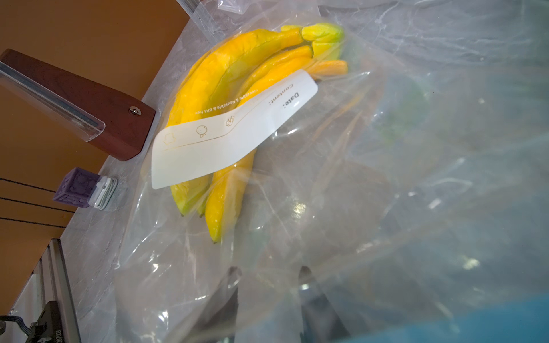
Prompt: Lateral offset, tool tip to the white label at pixel (232, 133)?
Response: 3.4 cm to the left

Prompt: From what the wrist cam shows, up or down to be dead-on the white label at pixel (232, 133)?
Response: Up

Prompt: what's the forward distance to the white label at pixel (232, 133) from the fingertips along the tool axis
Response: 10.4 cm

